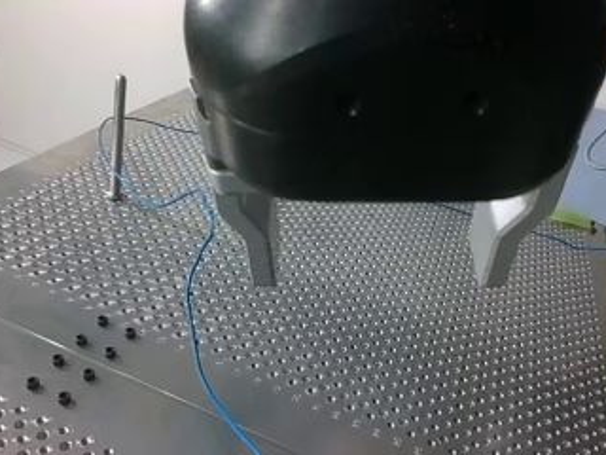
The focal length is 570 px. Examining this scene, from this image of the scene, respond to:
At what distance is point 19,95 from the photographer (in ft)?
6.368

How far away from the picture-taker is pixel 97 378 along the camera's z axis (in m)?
0.503

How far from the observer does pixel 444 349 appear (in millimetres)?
633

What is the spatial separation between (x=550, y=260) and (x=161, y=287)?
1.909 ft

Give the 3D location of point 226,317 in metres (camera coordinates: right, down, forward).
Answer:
(-0.080, 0.094, 0.601)

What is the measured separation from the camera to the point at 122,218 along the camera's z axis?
0.707 m

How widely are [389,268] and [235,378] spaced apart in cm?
28.8

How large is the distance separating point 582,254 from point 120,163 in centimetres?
70.6

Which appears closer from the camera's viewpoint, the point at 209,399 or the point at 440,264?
the point at 209,399

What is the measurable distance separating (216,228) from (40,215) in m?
0.198

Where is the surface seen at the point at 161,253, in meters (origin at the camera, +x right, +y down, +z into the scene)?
(-0.161, 0.029, 0.667)

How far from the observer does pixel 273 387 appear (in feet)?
1.754

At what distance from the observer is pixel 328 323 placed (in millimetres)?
628

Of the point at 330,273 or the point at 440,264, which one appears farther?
the point at 440,264

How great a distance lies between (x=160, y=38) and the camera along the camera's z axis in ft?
5.464

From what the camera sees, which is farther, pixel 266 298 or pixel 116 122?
pixel 116 122

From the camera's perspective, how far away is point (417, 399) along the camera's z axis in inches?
22.11

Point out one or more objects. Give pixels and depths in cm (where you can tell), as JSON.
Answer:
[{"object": "thin upright post", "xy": [120, 133], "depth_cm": 69.3}, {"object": "thin blue cable", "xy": [192, 313]}]
